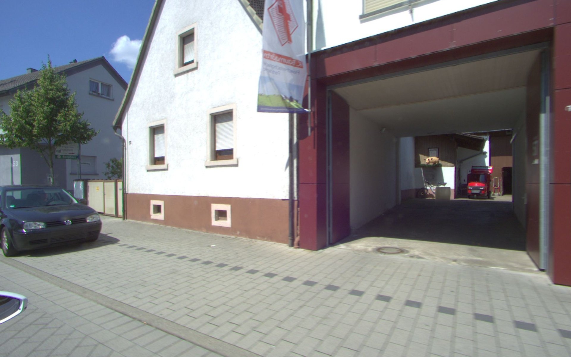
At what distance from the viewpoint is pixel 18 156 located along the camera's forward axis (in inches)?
701

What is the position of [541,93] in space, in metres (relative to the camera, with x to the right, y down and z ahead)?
(4.18, -1.42, 4.78)

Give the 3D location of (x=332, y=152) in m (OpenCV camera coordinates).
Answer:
(1.08, -0.68, 6.66)

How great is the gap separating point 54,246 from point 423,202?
14.9 meters

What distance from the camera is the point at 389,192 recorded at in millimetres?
12587

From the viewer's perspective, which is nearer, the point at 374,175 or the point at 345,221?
the point at 345,221

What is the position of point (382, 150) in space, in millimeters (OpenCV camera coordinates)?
(3819, -1259, 11508)

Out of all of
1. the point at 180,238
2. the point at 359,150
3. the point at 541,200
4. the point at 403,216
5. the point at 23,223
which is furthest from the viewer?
the point at 403,216

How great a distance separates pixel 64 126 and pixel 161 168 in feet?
23.6

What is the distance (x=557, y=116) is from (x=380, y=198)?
7.11 metres

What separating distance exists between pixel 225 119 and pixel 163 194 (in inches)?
135

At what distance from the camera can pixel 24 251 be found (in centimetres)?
633

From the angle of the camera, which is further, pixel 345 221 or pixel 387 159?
pixel 387 159

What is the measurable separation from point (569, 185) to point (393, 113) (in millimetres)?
5465

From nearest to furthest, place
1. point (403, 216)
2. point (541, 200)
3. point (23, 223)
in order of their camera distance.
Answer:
point (541, 200), point (23, 223), point (403, 216)

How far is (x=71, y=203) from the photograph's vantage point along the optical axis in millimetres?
6886

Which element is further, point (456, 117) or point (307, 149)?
point (456, 117)

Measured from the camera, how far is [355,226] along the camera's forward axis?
318 inches

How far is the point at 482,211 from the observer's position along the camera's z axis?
38.7ft

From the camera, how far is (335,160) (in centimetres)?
671

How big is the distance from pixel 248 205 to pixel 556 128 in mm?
5971

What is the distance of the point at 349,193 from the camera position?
25.1 feet

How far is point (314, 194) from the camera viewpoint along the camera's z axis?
6.18 meters
